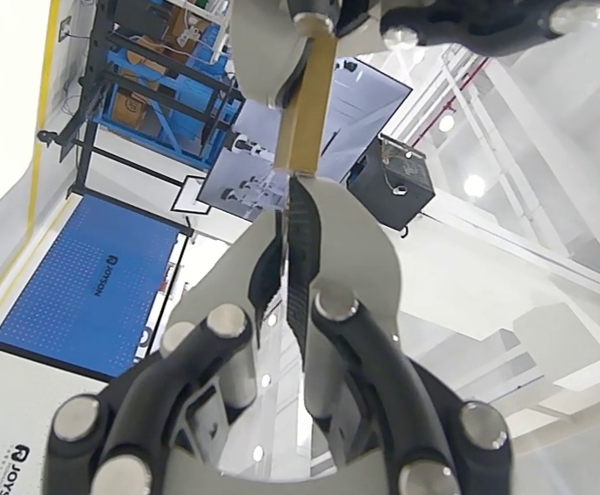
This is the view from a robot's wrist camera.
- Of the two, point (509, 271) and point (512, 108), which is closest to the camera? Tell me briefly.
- Point (509, 271), it seems.
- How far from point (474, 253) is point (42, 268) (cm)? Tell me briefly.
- Close to 340 centimeters.
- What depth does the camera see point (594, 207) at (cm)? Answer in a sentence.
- I'd estimate 395 centimeters.
